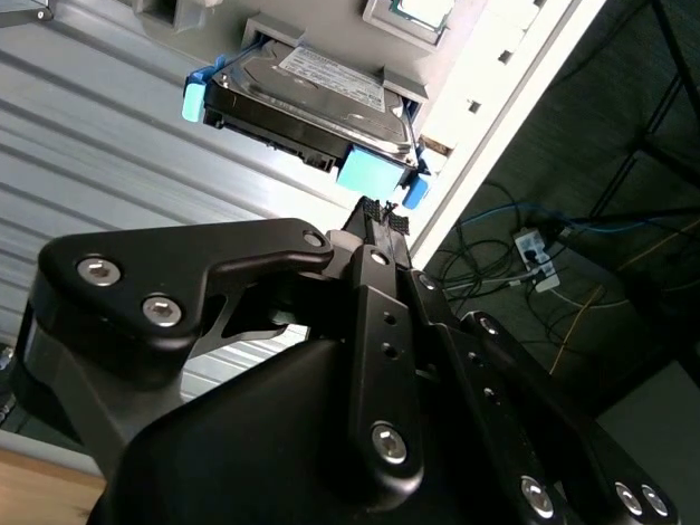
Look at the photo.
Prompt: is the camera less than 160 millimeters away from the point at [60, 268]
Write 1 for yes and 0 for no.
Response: 1

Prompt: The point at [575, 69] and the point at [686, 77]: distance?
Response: 222 millimeters

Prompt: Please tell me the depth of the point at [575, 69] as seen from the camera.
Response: 1054 millimeters

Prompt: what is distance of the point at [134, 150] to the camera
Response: 366 millimeters

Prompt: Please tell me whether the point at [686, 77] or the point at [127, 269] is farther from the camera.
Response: the point at [686, 77]

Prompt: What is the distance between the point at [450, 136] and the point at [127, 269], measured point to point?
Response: 315 millimeters

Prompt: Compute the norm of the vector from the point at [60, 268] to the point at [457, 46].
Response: 304 millimeters

